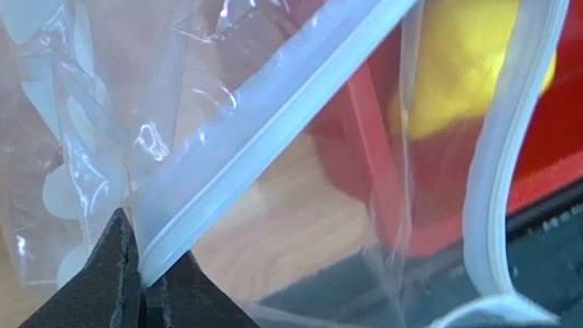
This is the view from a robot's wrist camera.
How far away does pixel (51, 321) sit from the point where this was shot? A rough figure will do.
roughly 8 centimeters
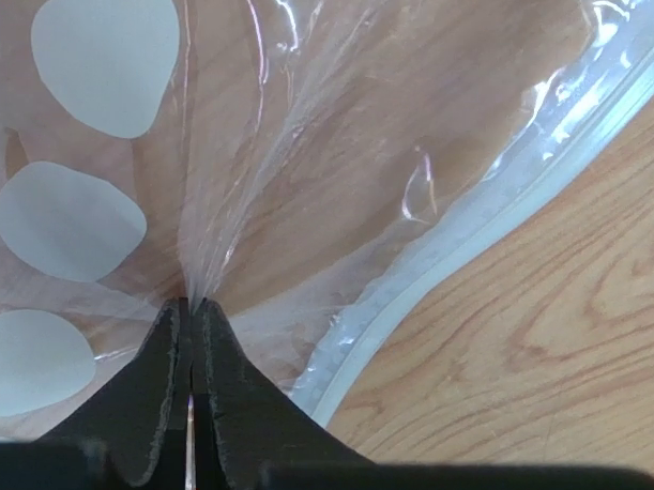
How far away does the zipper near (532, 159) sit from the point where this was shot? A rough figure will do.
roughly 14 centimeters
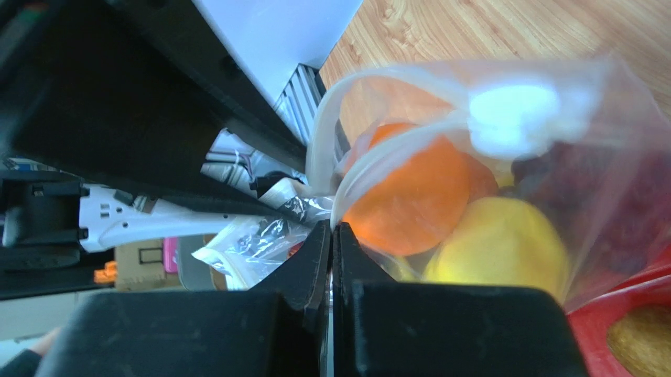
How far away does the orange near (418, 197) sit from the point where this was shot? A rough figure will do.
roughly 17 centimeters
